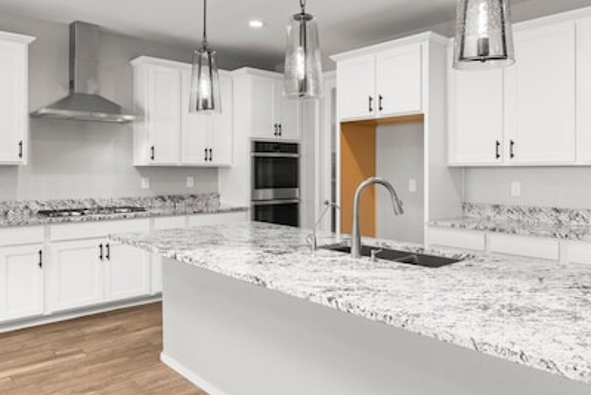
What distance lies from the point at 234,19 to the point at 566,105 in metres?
2.91

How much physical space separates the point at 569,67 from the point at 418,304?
2782mm

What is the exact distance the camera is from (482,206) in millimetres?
4211

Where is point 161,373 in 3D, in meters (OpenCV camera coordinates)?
(-0.85, 1.12, 3.24)

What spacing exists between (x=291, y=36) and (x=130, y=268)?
318cm

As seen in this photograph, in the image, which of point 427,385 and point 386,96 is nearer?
point 427,385

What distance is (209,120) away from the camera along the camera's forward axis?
5.37 m

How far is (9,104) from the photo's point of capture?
413 centimetres

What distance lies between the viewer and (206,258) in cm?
221

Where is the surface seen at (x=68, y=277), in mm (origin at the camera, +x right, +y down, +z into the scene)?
(-1920, 670, 4294)

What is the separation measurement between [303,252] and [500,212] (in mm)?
2439

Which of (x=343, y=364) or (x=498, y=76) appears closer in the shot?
(x=343, y=364)

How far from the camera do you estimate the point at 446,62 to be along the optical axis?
411 centimetres

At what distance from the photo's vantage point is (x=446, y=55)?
412cm

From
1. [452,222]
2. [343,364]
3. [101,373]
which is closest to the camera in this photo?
[343,364]

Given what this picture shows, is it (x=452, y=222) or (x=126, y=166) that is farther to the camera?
(x=126, y=166)

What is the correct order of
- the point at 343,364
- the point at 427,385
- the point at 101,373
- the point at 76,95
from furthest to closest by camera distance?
the point at 76,95 → the point at 101,373 → the point at 343,364 → the point at 427,385

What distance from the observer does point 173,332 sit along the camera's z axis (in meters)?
3.33

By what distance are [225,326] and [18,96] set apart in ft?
9.28

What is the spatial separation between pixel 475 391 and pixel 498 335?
1.78ft

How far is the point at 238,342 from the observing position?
2694mm

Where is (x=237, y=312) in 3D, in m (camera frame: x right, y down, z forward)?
(-0.31, 0.62, 2.69)

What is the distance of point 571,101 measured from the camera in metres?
3.39
